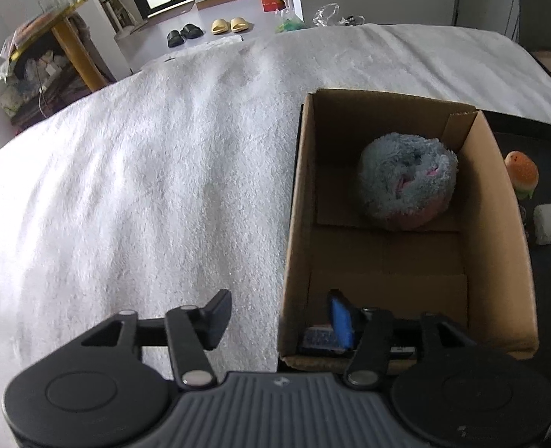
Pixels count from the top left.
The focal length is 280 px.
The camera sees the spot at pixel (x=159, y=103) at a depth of 41.0 cm.
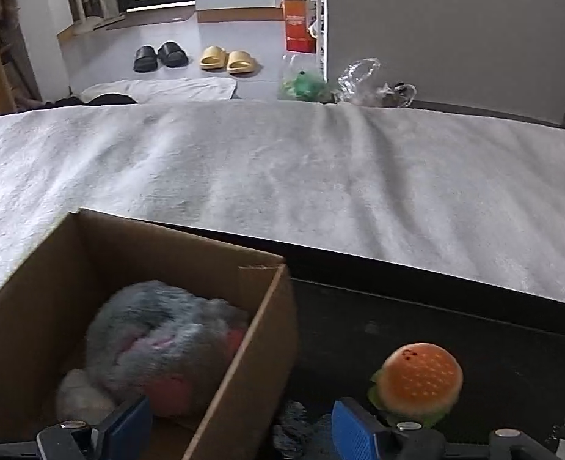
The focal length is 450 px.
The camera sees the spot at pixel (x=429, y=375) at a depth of 23.7 cm.
